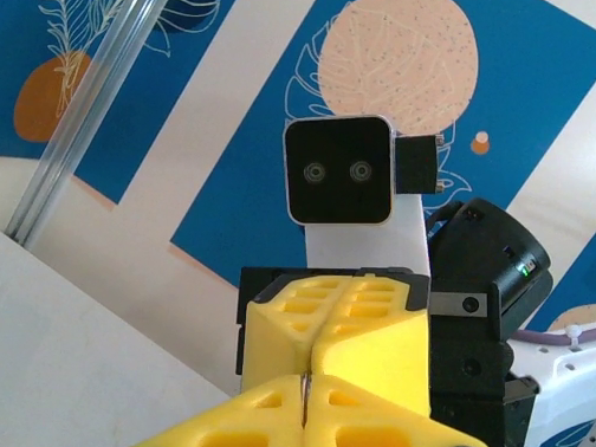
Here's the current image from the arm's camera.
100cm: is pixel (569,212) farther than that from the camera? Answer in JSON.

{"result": false}

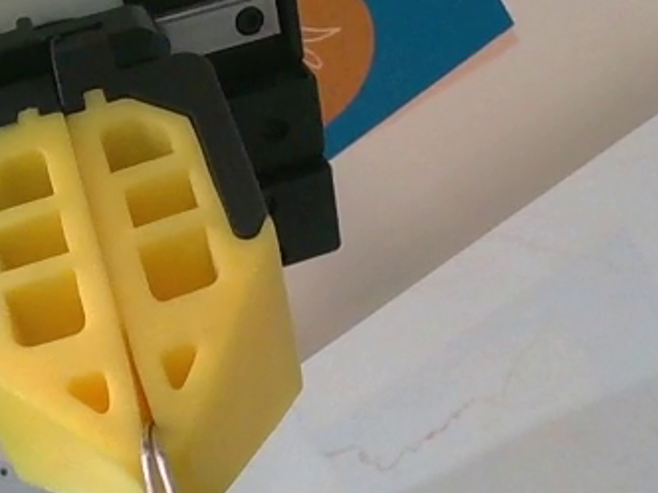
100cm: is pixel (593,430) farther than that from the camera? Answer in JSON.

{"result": false}

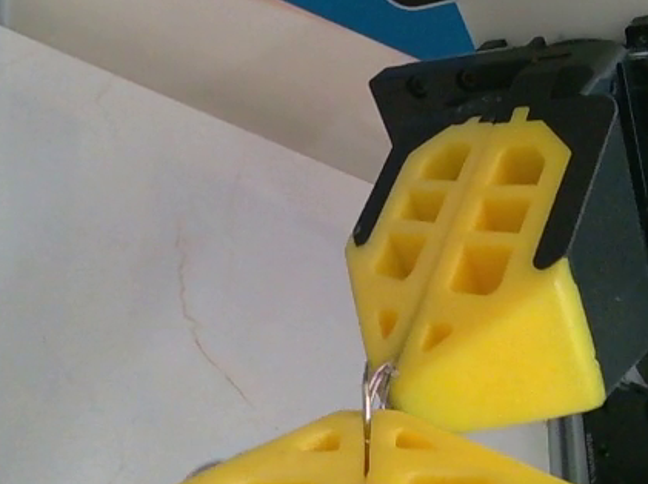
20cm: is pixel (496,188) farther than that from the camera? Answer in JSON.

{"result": false}

